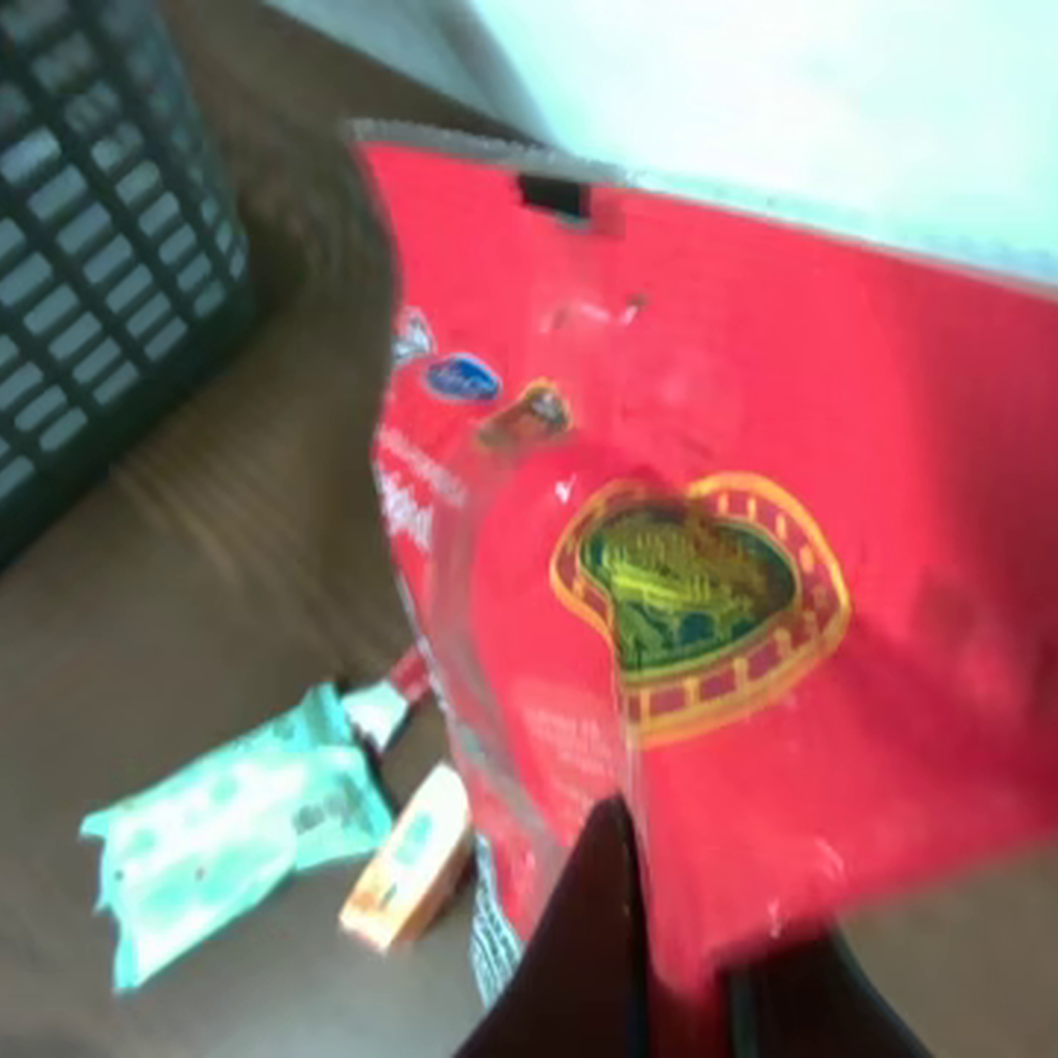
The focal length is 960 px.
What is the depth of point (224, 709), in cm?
48.8
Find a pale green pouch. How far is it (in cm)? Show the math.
Pixel: (271, 809)
Opposite edges: (100, 907), (365, 759)
Apparent size = sqrt((365 - 100)^2 + (907 - 759)^2) = 304 px
Actual size ≈ 13.7 cm
Depth = focal length * actual size / apparent size = 960 * 13.7 / 304 = 43.3 cm
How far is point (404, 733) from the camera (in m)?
0.477
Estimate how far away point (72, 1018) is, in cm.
5.4
